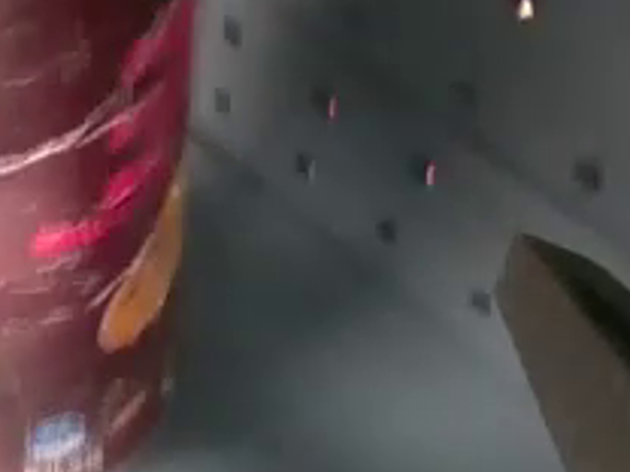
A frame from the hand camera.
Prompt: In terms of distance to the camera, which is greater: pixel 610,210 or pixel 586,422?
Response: pixel 610,210

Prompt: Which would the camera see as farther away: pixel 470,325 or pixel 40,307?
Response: pixel 470,325

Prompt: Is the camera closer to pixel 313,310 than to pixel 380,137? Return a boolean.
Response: false

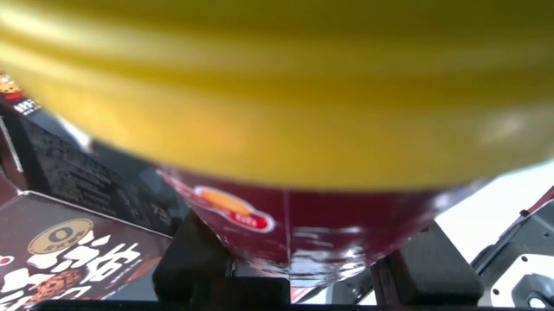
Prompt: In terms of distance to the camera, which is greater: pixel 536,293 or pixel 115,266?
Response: pixel 536,293

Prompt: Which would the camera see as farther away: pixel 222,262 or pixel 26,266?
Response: pixel 26,266

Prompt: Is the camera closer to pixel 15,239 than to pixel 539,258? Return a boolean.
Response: true

